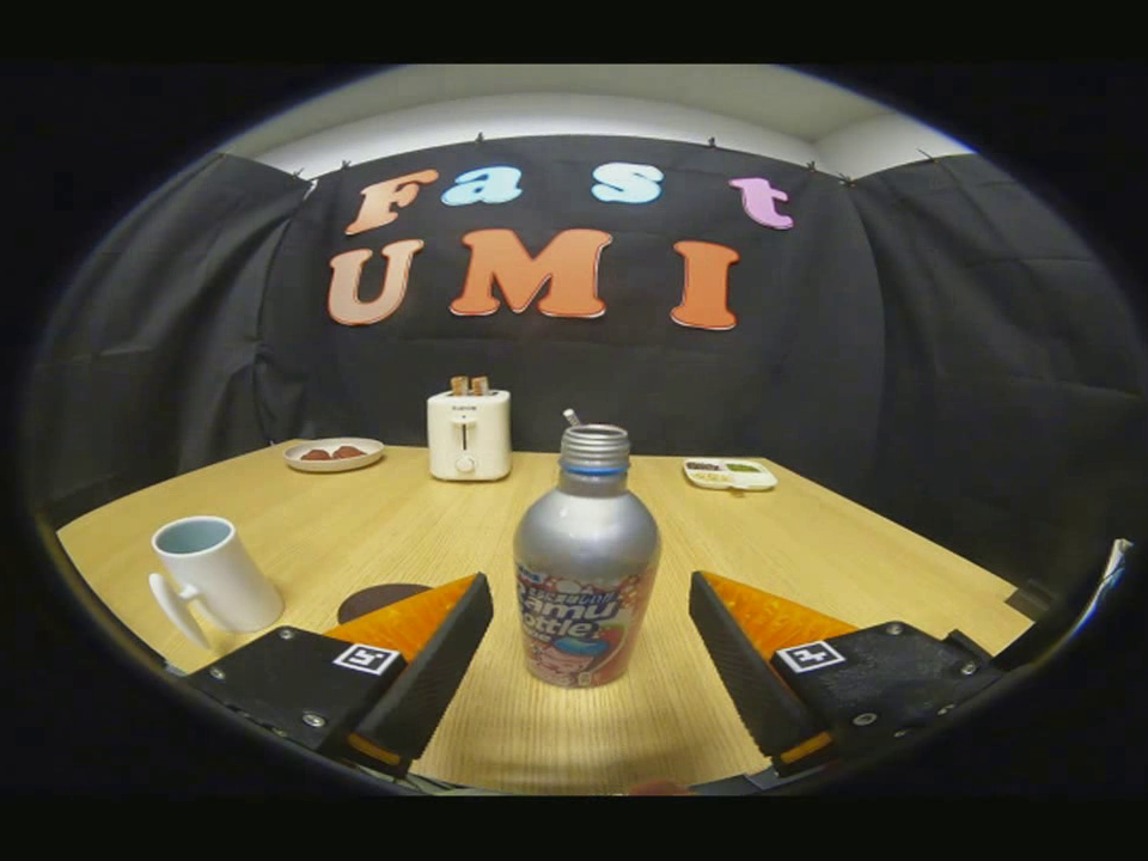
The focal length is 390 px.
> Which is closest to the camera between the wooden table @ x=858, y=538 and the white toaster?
the wooden table
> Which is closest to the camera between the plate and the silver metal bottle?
the silver metal bottle
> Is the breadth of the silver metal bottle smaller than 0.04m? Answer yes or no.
no
